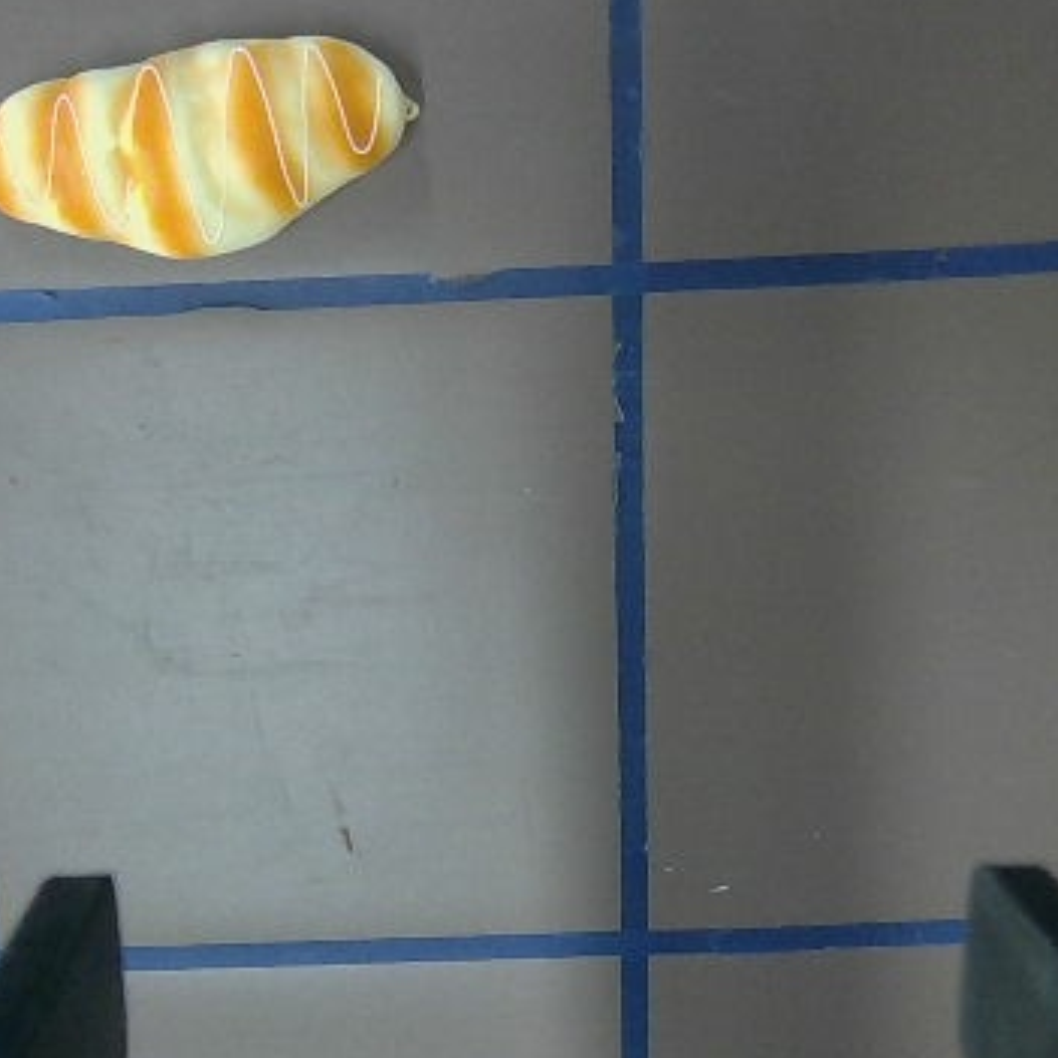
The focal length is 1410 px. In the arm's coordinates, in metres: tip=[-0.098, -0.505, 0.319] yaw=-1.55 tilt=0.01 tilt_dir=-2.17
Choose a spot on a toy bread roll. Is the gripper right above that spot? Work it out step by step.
Toy bread roll: at (194, 152)
Going straight down, the gripper lands at: (488, 469)
Offset right in the picture ≈ -0.085 m
Offset up in the picture ≈ 0.101 m
Picture right, in the arm's axes = (cos(yaw), sin(yaw)) = (cos(-1.55), sin(-1.55)) = (0.021, -1.000)
Picture up, in the arm's axes = (-sin(yaw), cos(yaw)) = (1.000, 0.021)
Move = offset right * picture right + offset up * picture up = -0.085 * (0.021, -1.000) + 0.101 * (1.000, 0.021) = (0.099, 0.087) m
New position = tip + move = (-0.098, -0.505) + (0.099, 0.087) = (0.001, -0.418) m
Distance to move = sqrt(0.099^2 + 0.087^2) = 0.132 m
Lined up (within 0.02 m)? 0.132 >= 0.02, so no
